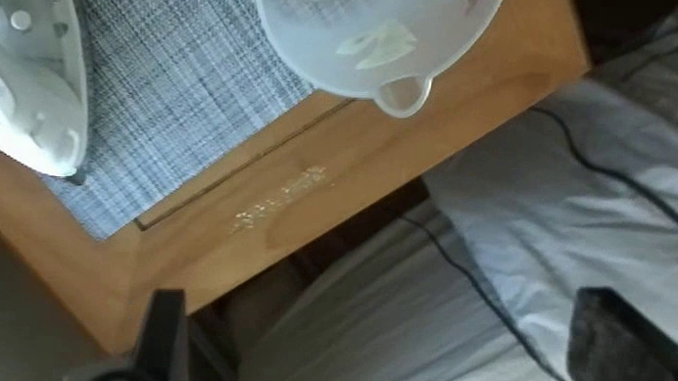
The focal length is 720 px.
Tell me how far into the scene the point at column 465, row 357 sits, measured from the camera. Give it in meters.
0.721 m
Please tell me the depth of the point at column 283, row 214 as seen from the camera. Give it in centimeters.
52.7 cm
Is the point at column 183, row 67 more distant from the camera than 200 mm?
yes
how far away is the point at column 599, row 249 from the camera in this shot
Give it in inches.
28.1 in
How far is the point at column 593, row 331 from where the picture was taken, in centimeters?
15.6 cm
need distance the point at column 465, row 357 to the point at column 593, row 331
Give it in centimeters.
58.5 cm
